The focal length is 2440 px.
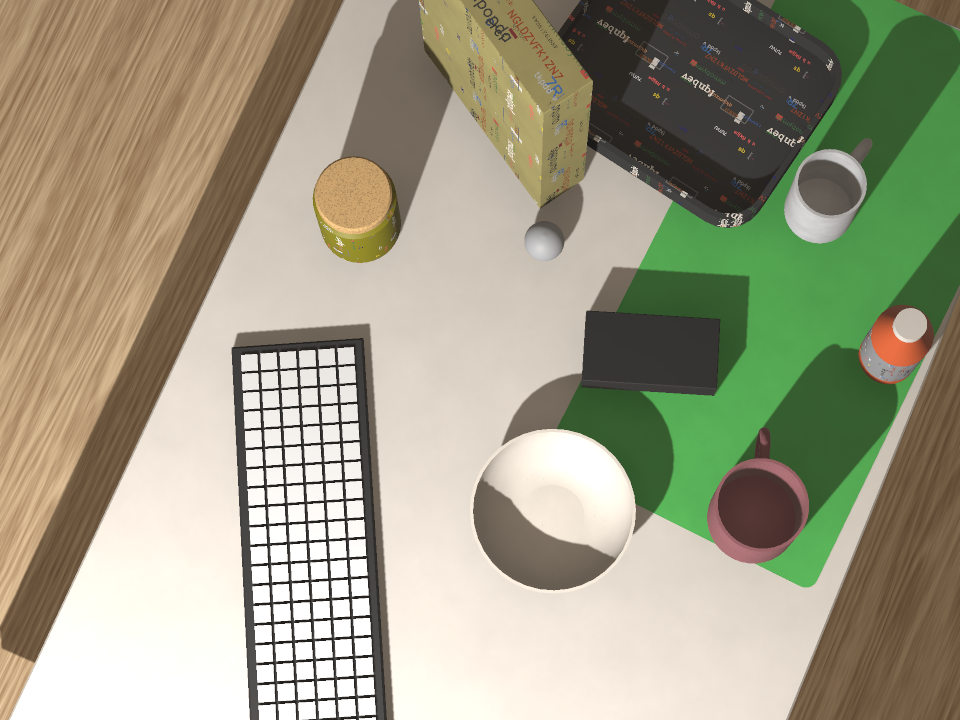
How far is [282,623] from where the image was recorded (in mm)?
2342

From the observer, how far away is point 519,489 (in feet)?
7.786

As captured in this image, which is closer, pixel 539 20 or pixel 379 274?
pixel 539 20

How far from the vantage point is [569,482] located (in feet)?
7.789

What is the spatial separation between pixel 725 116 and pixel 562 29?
0.185 metres

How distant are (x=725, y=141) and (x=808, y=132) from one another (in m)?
0.084

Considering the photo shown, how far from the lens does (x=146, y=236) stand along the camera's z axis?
3241 mm

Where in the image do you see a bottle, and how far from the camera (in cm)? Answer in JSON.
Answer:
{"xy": [896, 344], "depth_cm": 227.7}

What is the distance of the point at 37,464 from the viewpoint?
125.23 inches

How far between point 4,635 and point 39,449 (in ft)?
0.804

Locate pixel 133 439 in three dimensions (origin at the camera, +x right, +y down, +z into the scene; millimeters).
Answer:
(-453, 104, 3186)

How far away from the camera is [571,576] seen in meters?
2.342

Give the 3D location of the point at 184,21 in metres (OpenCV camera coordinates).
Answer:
(-0.400, -0.458, 3.300)

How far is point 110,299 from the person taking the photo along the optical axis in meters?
3.224

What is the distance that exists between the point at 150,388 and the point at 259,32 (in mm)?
508

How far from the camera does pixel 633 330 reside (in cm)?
237.2

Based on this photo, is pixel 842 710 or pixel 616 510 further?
pixel 842 710

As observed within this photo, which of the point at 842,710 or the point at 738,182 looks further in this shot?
the point at 842,710
